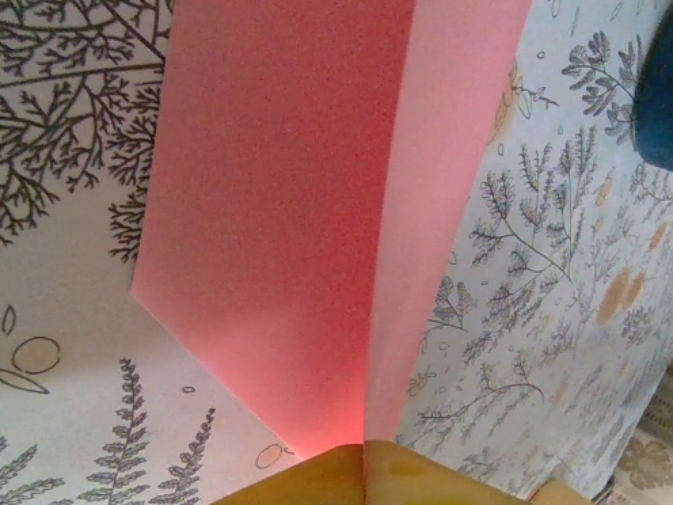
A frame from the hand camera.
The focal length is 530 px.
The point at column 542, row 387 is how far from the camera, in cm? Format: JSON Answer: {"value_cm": 29}
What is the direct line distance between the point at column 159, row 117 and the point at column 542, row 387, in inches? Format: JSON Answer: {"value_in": 10}
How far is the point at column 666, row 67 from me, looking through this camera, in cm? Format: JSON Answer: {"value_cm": 21}
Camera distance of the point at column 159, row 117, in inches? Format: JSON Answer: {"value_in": 3}
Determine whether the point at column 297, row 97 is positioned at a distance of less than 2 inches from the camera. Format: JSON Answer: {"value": false}
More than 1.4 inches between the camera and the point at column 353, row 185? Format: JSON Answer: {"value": true}
